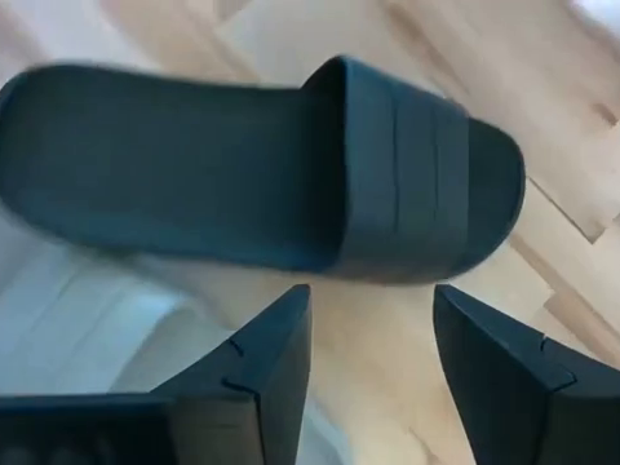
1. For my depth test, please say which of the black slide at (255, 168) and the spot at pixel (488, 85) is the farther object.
It's the spot at pixel (488, 85).
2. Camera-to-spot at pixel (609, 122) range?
Estimated at 29.0 cm.
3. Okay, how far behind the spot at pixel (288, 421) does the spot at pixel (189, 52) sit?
Roughly 20.4 cm.
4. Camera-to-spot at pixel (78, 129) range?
About 19.8 cm.
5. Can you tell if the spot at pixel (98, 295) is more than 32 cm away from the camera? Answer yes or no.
no
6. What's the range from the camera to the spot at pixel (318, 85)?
Roughly 22.2 cm from the viewpoint.
